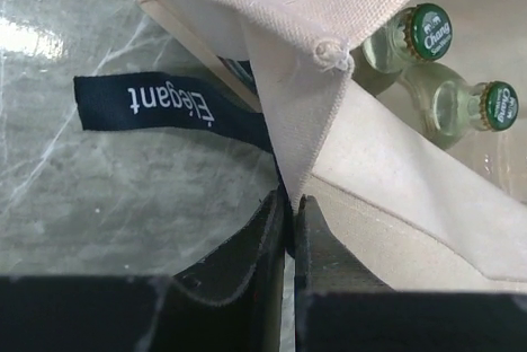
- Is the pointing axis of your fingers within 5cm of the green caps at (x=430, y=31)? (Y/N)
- N
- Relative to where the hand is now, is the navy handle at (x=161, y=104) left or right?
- I'd say left.
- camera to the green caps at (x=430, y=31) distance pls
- Depth: 20.7cm.
